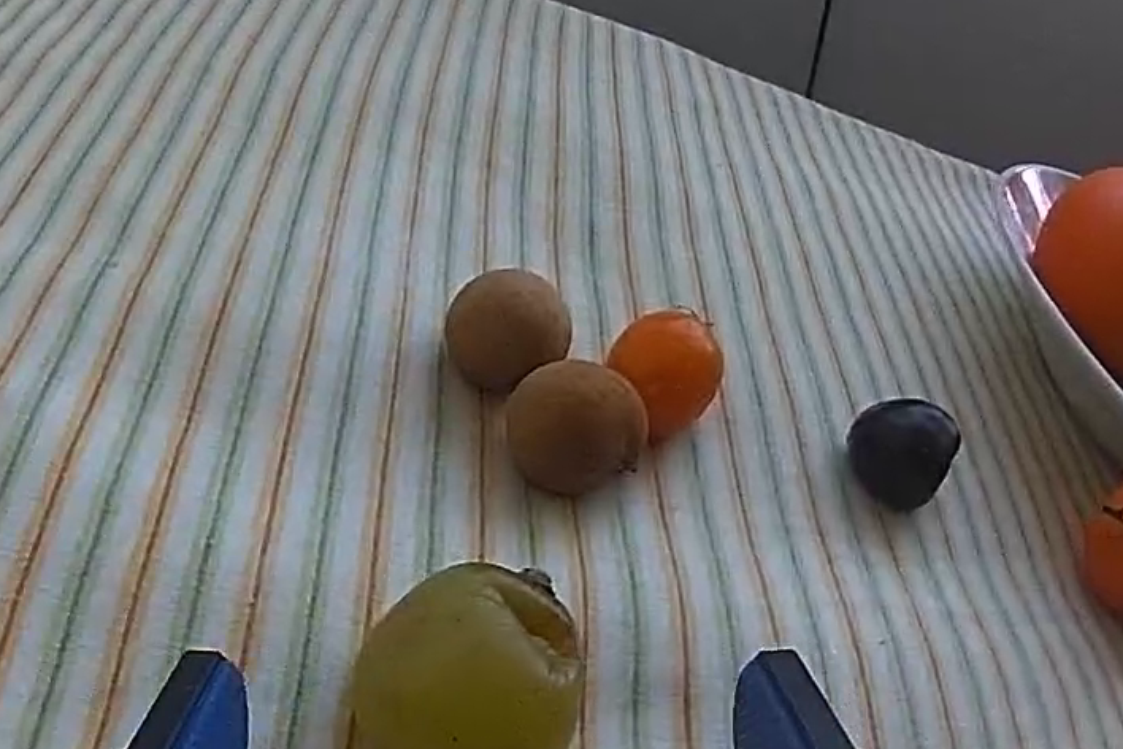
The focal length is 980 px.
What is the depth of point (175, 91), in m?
0.24
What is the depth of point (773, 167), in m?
0.30
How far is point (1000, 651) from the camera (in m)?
0.19
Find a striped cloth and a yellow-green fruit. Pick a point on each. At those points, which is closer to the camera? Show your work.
Striped cloth: pixel (3, 354), depth ≈ 16.7 cm
Yellow-green fruit: pixel (471, 676), depth ≈ 12.4 cm
Depths: 12.4 < 16.7
Closer: yellow-green fruit
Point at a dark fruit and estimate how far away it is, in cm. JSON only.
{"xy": [903, 446], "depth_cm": 20.3}
